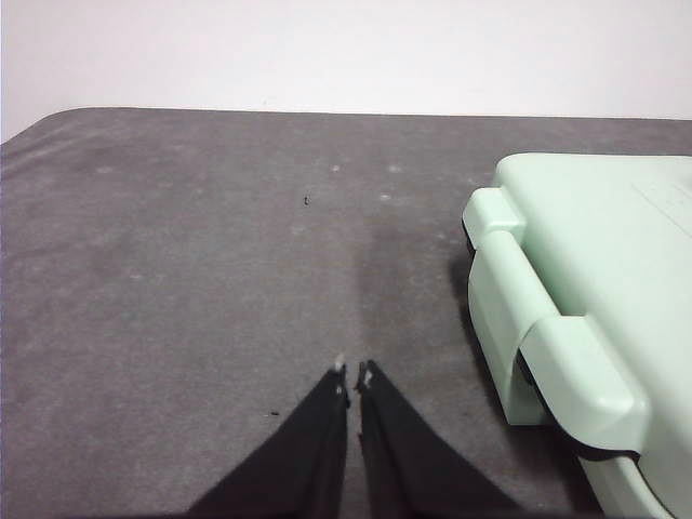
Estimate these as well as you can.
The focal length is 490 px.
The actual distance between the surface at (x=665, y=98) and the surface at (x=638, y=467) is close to 27.4 inches.
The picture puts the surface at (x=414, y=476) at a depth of 2.9 inches.
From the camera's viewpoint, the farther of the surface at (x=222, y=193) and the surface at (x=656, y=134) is the surface at (x=656, y=134).
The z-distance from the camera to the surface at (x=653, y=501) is 6.3 inches.
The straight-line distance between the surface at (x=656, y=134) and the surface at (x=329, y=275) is 21.1 inches.
